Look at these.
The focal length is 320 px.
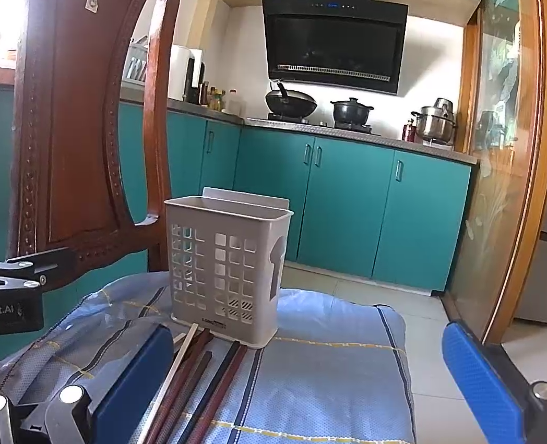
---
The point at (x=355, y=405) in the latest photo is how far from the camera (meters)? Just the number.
0.27

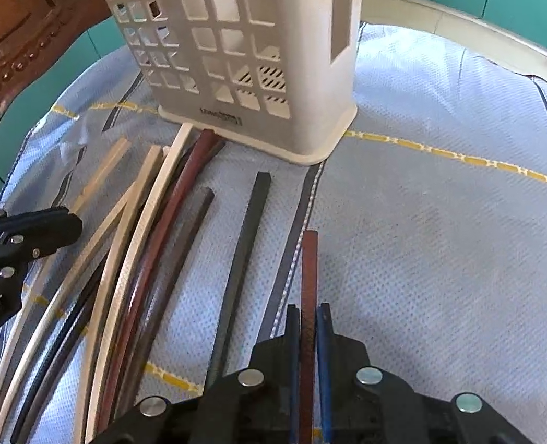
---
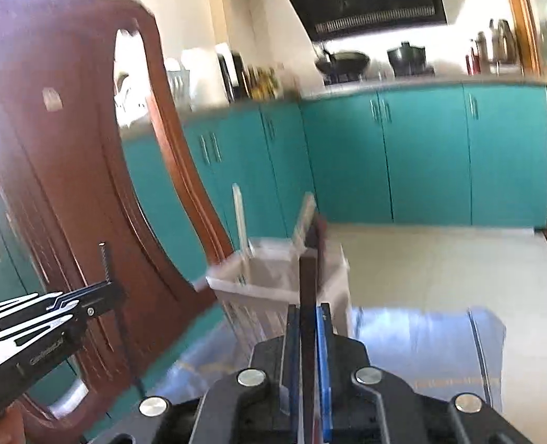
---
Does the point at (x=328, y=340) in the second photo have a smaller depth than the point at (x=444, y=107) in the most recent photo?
yes

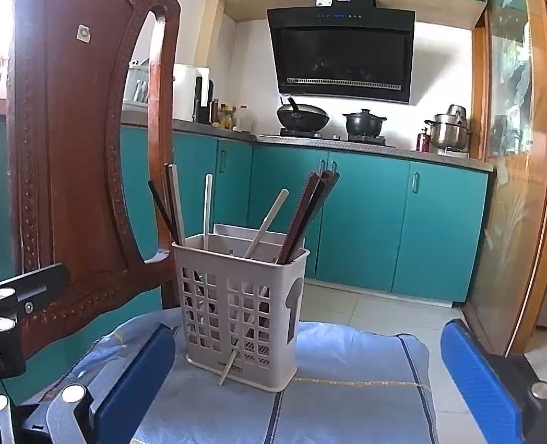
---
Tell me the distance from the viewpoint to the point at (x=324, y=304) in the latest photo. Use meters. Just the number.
1.53

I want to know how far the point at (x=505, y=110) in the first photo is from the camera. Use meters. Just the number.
1.08

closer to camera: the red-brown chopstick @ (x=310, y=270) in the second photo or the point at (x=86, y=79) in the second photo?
red-brown chopstick @ (x=310, y=270) in the second photo

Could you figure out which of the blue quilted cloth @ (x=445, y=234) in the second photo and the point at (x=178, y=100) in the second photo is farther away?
point at (x=178, y=100) in the second photo

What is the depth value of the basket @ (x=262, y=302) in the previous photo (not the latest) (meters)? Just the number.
0.30

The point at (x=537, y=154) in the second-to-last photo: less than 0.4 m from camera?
no

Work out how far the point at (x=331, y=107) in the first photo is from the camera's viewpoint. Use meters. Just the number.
2.01

